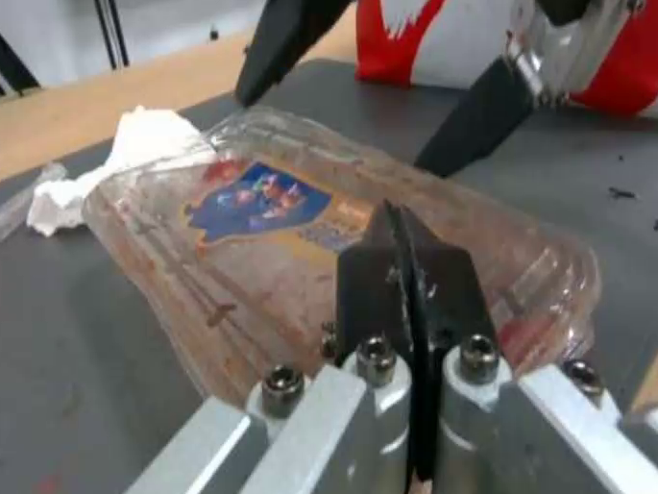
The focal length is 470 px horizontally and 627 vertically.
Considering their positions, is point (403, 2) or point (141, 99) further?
point (141, 99)

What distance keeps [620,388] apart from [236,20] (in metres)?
3.215

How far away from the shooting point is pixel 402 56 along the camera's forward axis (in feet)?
1.288

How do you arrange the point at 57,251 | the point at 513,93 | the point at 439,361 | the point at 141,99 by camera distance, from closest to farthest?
the point at 439,361
the point at 513,93
the point at 57,251
the point at 141,99

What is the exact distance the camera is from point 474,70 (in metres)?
0.350

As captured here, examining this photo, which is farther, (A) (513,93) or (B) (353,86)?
(B) (353,86)

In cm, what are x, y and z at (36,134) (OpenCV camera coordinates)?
(-26.7, -7.8, 43.8)

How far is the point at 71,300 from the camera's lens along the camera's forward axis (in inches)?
9.03

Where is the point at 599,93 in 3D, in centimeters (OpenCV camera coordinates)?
(17.9, -7.6, 29.5)

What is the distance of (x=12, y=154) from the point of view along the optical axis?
15.92 inches

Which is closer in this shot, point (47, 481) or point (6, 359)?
point (47, 481)

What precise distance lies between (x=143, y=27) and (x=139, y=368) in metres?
2.906

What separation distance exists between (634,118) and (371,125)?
7.02 inches

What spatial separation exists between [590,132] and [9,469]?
32.1cm

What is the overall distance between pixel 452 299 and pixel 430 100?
293mm

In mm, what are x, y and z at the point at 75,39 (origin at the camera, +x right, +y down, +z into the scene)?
(-1329, -818, 2498)

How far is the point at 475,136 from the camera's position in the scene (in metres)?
0.190

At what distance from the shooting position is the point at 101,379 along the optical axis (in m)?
0.187

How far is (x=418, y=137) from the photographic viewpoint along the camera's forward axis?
0.321 meters

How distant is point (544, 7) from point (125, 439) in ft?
0.578

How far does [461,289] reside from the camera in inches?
4.31

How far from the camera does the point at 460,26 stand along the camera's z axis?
33.6cm

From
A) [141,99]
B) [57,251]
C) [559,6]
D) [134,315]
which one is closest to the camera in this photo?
[559,6]
